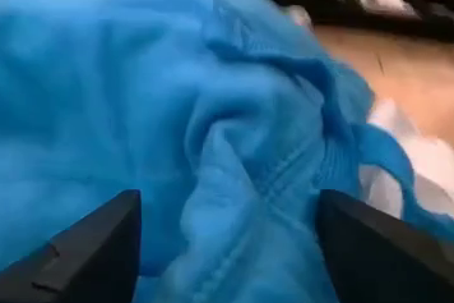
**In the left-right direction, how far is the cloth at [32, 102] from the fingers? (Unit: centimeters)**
left 7.1 centimeters

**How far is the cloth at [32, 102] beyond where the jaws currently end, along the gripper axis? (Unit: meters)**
0.054 meters

